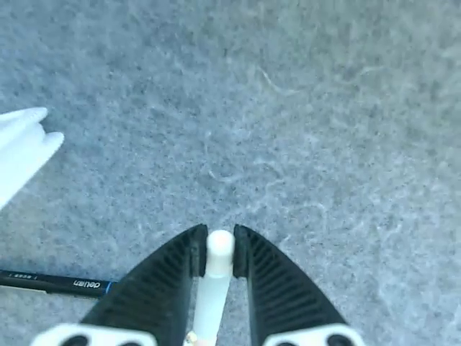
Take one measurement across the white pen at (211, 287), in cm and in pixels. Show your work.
Real span ≈ 1.3 cm
Opposite edges: (197, 285), (227, 291)
Apparent span = √((227 − 197)² + (291 − 285)²) = 31 px
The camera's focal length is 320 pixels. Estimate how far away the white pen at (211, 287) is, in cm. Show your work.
Distance from the camera = focal length × real span ÷ apparent span = 320 × 1.3 ÷ 31 = 13.4 cm
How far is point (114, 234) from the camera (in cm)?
18.6
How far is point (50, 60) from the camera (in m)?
0.171
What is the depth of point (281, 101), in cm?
16.7
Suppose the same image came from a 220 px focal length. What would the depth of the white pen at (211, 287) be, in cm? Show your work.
Distance from the camera = focal length × real span ÷ apparent span = 220 × 1.3 ÷ 31 = 9.2 cm
